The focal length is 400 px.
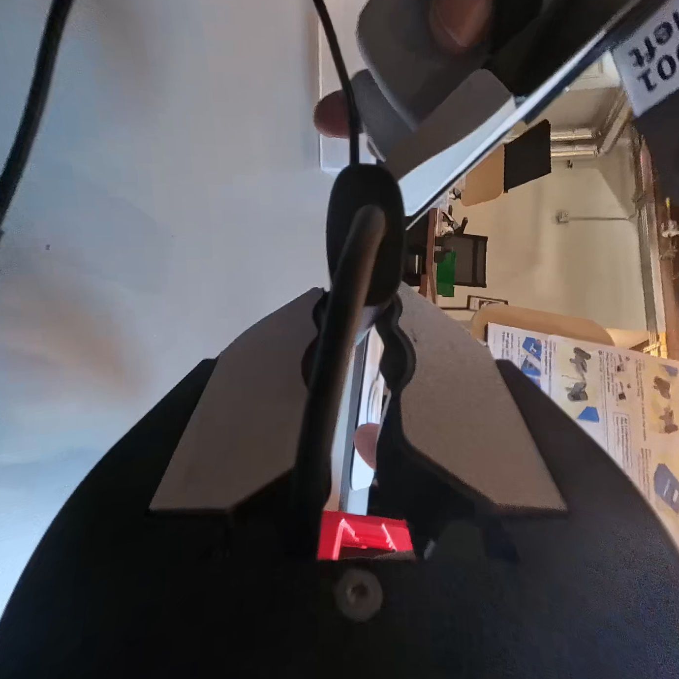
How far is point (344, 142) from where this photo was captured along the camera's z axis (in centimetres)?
31.6

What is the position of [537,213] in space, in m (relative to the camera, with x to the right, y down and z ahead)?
(2.488, -1.599, 4.752)

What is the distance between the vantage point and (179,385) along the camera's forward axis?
0.293 feet

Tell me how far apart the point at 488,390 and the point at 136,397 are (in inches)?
5.36

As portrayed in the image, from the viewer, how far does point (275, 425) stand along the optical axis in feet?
0.259

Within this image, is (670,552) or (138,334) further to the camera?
(138,334)

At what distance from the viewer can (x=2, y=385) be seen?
0.115 m

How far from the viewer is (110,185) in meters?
0.140

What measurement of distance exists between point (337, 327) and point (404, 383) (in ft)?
0.085

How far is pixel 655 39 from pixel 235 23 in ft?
0.642

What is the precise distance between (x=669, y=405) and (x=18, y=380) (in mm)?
755

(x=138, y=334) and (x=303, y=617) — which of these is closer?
(x=303, y=617)

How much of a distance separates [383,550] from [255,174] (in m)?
0.296

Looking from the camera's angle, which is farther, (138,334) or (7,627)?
(138,334)

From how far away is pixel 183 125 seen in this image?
0.567ft

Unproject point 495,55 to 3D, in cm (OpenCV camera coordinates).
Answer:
(4.5, -8.2, 10.7)

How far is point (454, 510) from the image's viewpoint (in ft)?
0.216

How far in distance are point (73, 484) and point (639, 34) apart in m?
0.273

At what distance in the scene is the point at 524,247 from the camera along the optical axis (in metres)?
4.700

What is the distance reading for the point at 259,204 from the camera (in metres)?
0.241

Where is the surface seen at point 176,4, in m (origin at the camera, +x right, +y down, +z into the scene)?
(-0.068, -0.142, 0.161)
